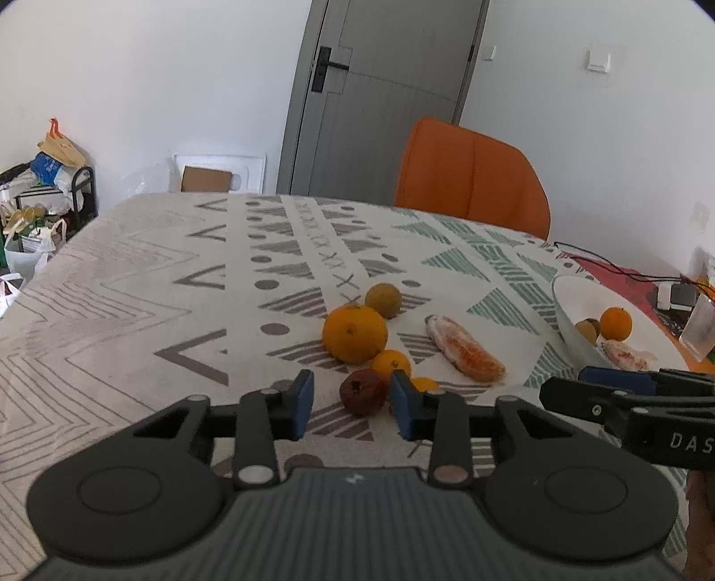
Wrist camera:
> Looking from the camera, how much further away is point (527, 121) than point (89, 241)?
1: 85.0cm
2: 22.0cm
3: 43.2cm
1
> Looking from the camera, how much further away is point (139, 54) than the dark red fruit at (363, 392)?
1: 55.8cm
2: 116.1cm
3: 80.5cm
3
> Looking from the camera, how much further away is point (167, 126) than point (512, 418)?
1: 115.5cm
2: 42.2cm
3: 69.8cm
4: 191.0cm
1
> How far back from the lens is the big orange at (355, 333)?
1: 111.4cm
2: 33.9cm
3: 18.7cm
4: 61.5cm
3
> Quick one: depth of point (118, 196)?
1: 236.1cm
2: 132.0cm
2
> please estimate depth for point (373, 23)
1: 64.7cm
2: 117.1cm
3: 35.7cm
2
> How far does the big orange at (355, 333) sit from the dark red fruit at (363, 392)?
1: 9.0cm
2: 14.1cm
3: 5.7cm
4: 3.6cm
4
